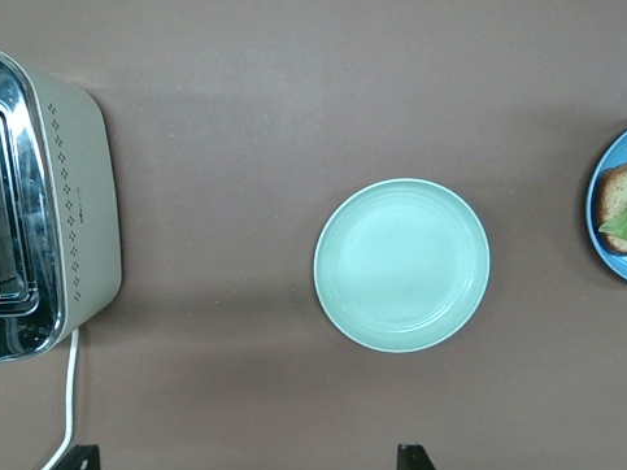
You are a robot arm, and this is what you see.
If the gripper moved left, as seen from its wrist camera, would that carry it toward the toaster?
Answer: yes
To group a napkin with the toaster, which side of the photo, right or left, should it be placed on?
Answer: left
